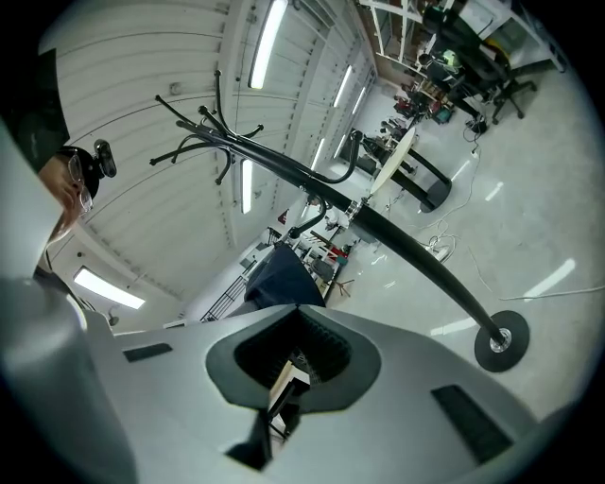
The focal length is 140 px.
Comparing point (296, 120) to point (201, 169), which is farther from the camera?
point (296, 120)

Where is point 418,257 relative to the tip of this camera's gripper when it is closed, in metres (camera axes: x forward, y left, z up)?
(0.165, -0.279, 0.007)

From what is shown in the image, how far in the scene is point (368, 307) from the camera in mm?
1596

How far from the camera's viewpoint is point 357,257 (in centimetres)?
318.6

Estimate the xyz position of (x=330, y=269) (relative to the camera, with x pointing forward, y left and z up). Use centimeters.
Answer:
(253.9, -56.0, -59.0)

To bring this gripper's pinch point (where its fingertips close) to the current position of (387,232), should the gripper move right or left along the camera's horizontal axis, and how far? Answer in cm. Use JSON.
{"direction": "right", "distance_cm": 19.6}

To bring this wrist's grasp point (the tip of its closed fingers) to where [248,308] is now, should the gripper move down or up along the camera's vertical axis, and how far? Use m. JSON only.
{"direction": "down", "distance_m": 0.060}

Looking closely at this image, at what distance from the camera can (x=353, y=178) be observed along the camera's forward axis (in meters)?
5.602

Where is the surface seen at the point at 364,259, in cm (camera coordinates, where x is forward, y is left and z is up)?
(275.0, -132.0, -44.7)

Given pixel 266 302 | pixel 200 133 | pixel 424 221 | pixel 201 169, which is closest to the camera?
pixel 266 302

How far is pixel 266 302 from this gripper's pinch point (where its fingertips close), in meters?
0.118

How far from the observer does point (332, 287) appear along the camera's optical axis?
341.3 cm

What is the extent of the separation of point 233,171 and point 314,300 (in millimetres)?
2748

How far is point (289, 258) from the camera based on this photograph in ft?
0.771

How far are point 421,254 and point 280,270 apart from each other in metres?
0.313

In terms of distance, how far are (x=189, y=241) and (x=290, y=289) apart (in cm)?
292.8

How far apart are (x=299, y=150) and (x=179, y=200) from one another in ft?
11.779

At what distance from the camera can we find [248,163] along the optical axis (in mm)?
2013

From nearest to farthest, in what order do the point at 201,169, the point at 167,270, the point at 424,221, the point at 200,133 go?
the point at 200,133, the point at 424,221, the point at 201,169, the point at 167,270

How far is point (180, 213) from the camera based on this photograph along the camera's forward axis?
5.962ft

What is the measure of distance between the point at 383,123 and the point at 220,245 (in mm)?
6273

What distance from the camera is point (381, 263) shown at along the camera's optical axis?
199.2cm

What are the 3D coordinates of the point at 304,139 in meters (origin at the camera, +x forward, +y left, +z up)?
(3.793, -0.155, 2.943)

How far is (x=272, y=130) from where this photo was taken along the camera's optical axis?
252.9 cm

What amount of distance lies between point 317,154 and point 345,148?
69.70 inches

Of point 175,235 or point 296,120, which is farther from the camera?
point 296,120

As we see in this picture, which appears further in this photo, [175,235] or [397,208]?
[397,208]
